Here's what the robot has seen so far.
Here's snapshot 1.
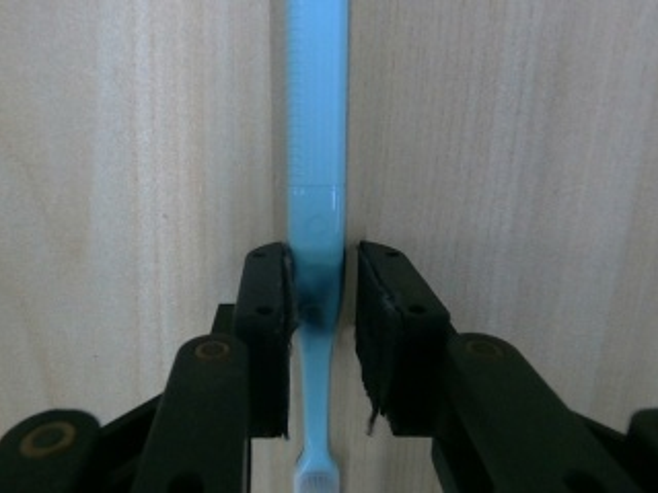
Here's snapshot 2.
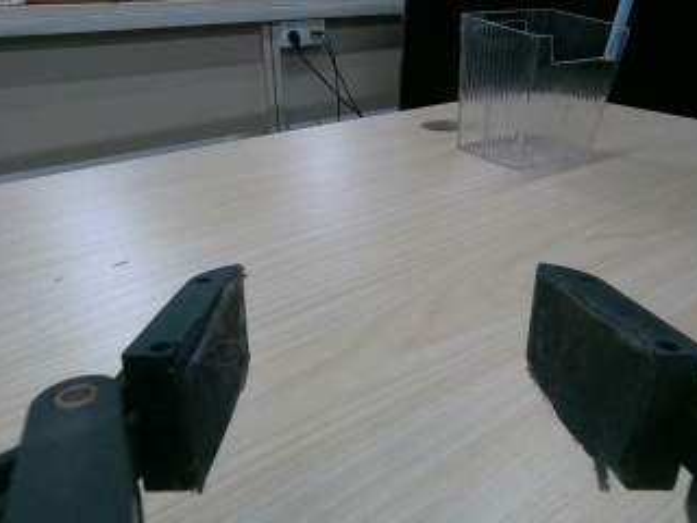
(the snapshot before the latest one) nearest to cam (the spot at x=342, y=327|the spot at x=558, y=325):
spot at x=342, y=327
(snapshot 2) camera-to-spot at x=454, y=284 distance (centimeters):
25.3
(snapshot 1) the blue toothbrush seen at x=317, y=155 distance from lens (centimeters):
8.7
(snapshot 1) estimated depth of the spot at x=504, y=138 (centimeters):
10.7
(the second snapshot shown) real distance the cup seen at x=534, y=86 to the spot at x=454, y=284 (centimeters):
20.0
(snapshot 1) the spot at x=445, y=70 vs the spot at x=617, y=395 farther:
spot at x=617, y=395
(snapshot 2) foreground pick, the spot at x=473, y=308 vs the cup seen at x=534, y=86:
spot at x=473, y=308
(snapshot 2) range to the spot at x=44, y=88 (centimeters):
125.2
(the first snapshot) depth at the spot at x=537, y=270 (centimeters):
11.7
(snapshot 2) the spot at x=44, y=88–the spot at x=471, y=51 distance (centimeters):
128.3
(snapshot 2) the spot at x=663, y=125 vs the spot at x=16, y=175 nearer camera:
spot at x=663, y=125
